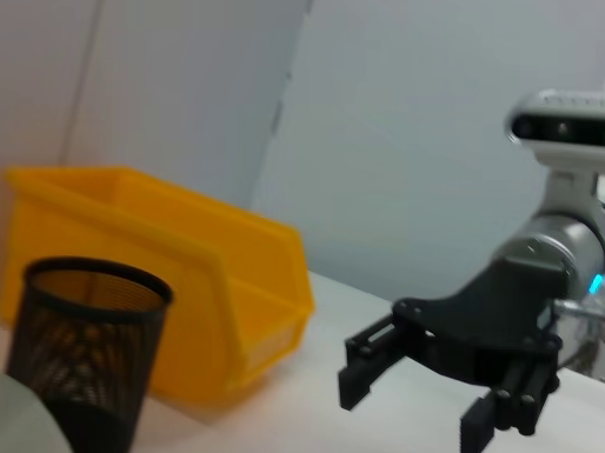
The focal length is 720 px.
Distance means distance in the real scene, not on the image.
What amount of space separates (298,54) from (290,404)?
0.541 m

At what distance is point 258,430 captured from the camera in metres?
0.507

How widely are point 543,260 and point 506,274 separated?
23 millimetres

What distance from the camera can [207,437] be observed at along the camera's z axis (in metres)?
0.480

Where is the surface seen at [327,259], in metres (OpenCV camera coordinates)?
(0.036, 0.046, 1.005)

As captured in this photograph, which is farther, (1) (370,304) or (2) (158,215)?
(1) (370,304)

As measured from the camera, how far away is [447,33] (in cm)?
92.0

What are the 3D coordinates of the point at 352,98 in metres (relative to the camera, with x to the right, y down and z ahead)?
(0.067, -0.171, 0.955)

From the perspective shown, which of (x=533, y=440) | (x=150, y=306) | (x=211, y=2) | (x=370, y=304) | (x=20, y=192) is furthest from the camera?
(x=370, y=304)

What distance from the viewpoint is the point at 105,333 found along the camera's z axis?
377 millimetres

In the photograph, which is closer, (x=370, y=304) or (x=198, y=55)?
(x=198, y=55)

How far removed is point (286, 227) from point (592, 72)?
51.8cm

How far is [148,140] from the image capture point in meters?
0.716

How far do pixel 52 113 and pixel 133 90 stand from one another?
101mm

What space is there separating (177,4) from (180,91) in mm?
91

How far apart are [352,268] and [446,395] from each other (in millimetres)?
358

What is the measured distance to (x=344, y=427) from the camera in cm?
54.4

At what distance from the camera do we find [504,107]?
3.034 feet

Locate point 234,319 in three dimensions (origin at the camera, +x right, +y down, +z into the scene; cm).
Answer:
(-4.5, 6.2, 47.8)

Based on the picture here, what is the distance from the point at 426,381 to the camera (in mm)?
681

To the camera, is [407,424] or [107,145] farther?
[107,145]

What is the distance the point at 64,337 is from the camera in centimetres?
37.4

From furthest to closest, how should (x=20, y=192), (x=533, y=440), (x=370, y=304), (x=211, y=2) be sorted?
(x=370, y=304) > (x=211, y=2) > (x=533, y=440) > (x=20, y=192)
